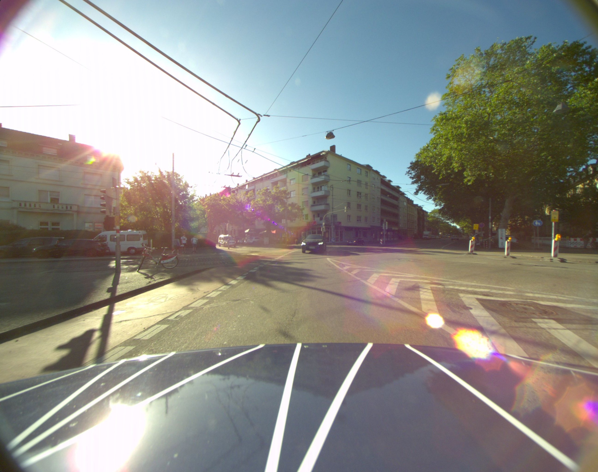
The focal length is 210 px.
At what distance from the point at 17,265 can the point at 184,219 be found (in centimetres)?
1767

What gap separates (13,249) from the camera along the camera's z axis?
53.4 ft

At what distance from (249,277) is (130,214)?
968 inches

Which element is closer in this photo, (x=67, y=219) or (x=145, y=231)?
(x=145, y=231)

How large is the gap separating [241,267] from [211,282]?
3.25m

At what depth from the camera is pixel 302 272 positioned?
958 cm

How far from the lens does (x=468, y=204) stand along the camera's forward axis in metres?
45.0

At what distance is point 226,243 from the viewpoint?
31.7m

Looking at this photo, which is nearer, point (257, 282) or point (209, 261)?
point (257, 282)

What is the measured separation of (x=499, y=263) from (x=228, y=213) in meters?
42.2

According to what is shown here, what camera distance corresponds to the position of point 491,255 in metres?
11.7

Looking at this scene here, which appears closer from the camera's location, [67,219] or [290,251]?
[290,251]

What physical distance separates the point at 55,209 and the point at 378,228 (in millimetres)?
59824

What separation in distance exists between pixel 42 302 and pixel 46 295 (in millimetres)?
706

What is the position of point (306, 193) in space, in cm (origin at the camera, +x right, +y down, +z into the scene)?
(120, -923, 4278)

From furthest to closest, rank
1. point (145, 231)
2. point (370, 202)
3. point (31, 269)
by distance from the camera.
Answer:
point (370, 202) > point (145, 231) > point (31, 269)

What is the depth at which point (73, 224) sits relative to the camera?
3162 cm

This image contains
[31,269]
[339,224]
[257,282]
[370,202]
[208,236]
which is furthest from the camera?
[370,202]

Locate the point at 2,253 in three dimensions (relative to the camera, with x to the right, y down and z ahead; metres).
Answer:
(-22.79, 1.16, 16.07)

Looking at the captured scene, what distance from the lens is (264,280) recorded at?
758 cm

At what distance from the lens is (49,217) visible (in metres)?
30.0

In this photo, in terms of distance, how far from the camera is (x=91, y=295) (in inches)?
221

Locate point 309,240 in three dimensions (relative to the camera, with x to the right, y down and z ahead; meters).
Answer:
(0.89, 0.20, 19.05)
